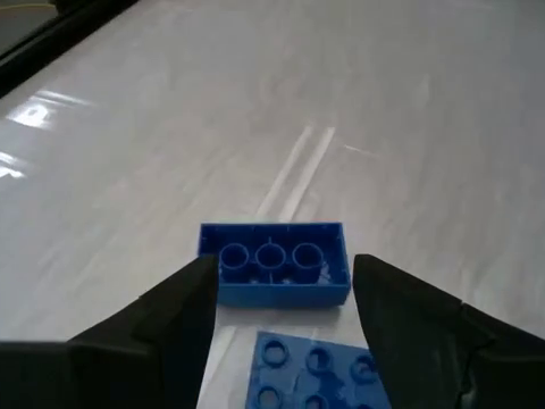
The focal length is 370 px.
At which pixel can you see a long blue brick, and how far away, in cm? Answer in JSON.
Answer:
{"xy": [274, 264], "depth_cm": 16.5}

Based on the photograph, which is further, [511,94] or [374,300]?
[511,94]

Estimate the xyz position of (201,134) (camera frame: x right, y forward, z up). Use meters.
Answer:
(-0.048, 0.242, 0.046)

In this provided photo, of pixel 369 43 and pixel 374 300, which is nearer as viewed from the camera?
pixel 374 300

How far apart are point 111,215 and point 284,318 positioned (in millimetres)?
112

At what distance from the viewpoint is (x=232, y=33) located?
0.32 meters

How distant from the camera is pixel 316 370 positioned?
0.13 metres

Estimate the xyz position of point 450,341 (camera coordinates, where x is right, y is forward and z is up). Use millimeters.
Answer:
(29, 63, -23)

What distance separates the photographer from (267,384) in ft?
0.42

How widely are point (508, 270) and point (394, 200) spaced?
62mm

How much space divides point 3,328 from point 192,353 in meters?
0.14

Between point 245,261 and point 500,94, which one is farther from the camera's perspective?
point 500,94

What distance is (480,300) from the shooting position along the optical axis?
0.17 meters

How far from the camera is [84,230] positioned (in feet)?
0.64

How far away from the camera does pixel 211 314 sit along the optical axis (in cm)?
9.5

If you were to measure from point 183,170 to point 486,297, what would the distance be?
17.1cm

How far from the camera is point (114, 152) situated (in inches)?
9.13

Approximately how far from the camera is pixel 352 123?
0.25 meters
